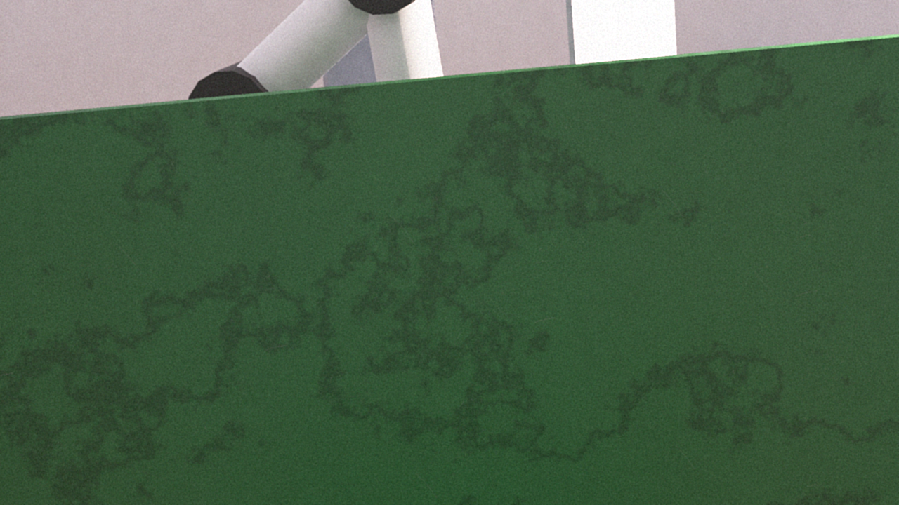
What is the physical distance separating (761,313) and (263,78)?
627 mm

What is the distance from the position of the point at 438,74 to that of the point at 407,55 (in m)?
0.046

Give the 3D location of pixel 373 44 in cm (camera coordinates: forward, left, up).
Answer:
(169.2, 8.4, 22.8)

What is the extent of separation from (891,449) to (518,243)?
1.358 feet

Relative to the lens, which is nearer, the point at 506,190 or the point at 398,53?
the point at 506,190

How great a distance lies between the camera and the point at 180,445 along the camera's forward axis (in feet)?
4.610

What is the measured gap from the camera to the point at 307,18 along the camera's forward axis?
1692 millimetres

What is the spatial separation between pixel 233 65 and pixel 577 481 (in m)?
0.645

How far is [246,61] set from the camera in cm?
173.3

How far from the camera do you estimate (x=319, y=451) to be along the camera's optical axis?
55.81 inches

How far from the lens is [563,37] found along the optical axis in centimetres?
529.3

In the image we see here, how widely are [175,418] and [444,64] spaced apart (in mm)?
3940

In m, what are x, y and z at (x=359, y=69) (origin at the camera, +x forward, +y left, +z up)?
(1.946, 0.114, 0.231)

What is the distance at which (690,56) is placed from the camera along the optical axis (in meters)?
1.363

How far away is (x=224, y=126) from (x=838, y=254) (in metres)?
0.569

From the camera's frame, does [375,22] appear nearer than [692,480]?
No

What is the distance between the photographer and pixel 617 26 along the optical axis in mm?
1752

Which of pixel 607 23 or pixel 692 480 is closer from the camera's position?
pixel 692 480

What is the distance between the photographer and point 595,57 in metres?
1.718

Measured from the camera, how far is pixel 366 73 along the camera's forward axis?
6.426 ft

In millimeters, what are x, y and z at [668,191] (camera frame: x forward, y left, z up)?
(1389, -197, 55)
